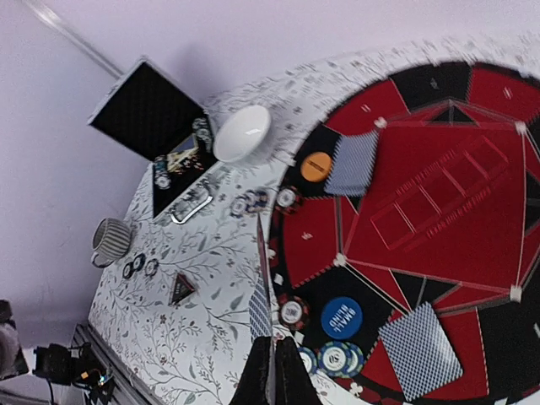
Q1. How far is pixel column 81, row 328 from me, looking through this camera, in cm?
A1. Roughly 64cm.

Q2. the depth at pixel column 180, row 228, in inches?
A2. Roughly 22in.

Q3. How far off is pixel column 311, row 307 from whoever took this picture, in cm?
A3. Roughly 32cm.

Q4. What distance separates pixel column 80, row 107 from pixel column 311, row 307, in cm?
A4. Roughly 80cm.

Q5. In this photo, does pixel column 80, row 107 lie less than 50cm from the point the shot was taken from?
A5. No.

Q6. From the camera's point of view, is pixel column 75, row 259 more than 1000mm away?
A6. No.

